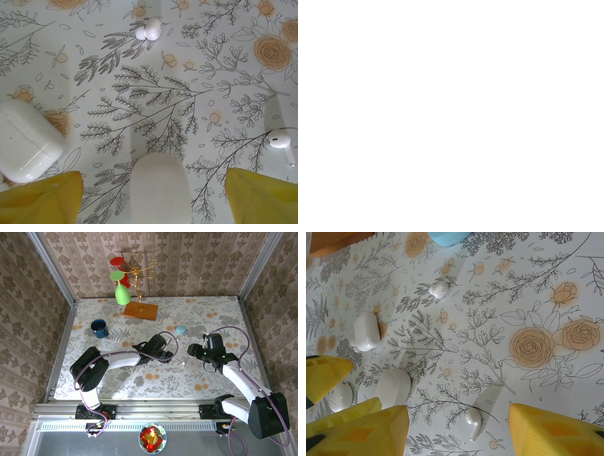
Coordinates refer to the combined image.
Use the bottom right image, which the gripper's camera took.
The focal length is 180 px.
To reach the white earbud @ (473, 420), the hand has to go right.
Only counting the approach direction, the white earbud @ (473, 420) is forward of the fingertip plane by 63 millimeters.
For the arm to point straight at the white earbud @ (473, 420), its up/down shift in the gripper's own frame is 75 millimeters down.
